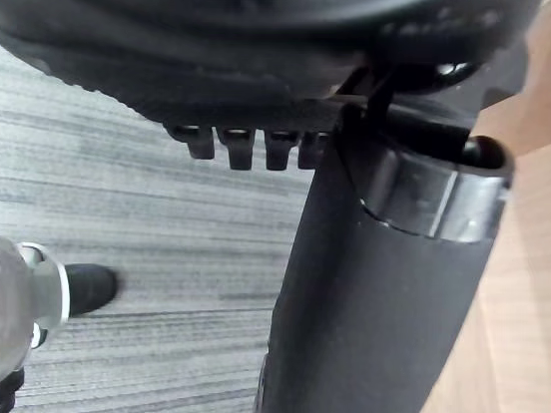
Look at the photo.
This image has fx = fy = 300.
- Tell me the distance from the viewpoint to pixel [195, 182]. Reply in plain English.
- It's 53.3 centimeters away.
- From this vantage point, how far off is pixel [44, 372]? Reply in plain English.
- Looks like 39.2 centimeters.
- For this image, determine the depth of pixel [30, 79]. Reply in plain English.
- The depth is 47.1 centimeters.
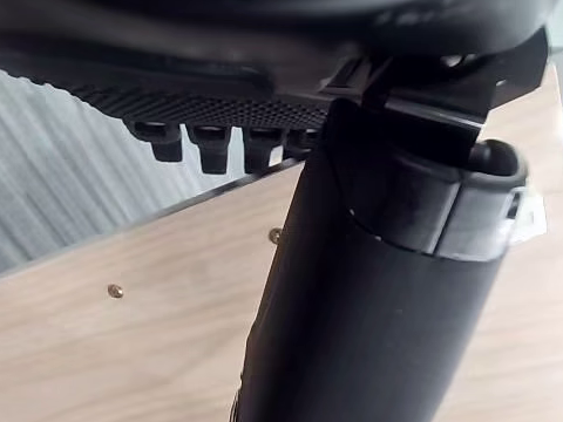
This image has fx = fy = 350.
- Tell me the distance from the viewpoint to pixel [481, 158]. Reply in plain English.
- It's 4.8 centimeters away.
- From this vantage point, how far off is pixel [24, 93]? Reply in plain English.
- Looks like 91.5 centimeters.
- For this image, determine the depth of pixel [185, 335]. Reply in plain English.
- The depth is 19.7 centimeters.
